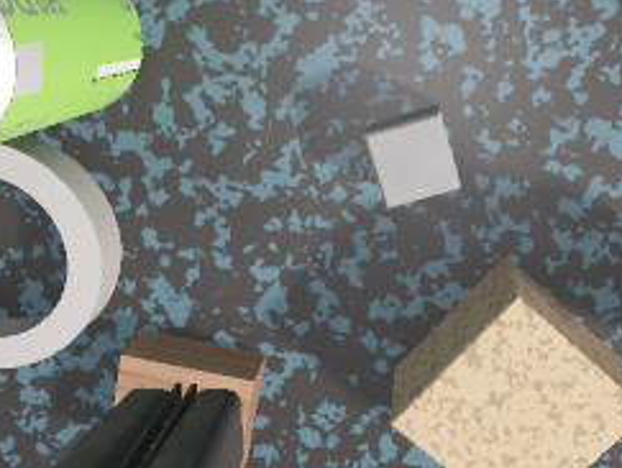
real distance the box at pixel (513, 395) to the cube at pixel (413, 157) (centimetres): 10.7
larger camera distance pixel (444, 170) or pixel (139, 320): pixel (139, 320)
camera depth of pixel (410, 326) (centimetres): 39.2
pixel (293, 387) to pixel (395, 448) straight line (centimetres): 6.0
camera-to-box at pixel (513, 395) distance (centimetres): 33.5
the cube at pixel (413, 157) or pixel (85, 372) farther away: pixel (85, 372)
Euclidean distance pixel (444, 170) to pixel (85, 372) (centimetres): 20.6
